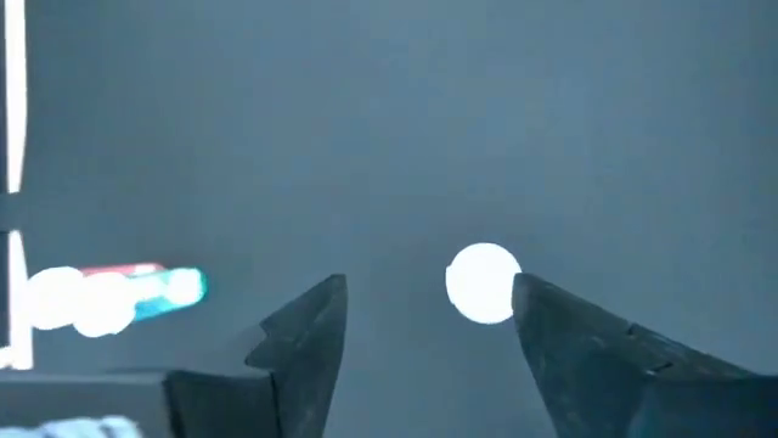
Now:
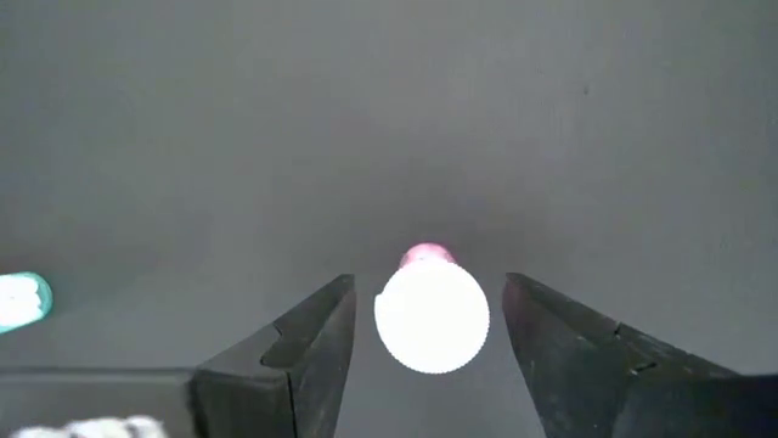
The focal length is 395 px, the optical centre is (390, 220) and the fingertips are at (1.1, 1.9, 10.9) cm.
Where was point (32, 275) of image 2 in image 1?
[196, 270]
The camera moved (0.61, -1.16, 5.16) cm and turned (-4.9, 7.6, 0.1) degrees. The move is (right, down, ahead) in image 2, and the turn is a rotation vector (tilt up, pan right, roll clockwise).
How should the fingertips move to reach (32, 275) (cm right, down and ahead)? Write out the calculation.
In image 1: (196, 270)
Lens distortion: small
With the camera's turn undone = (196, 270) rotated by (4.9, -7.6, -0.1) degrees = (128, 239)
Shift in x = 128 - 32 = 96 px
Pixels from centre = 128 - 390 = -262 px
Depth = (focal length * move right - pixels from centre * move ahead) / shift = (395 * 0.61 - (-262) * 5.16) / 96 = (240.95 - (-1351.92)) / 96 = 1592.87 / 96 = 16.6 cm
Right of the camera ~ -15.3 cm
Down from the camera ~ 2.3 cm
From the fingertips = (right, down, depth) - fingertips = (-15.3, 2.3, 16.6) - (1.1, 1.9, 10.9) = (-16.4, 0.4, 5.7) cm
If I closed now, would that point be between the fingertips? no
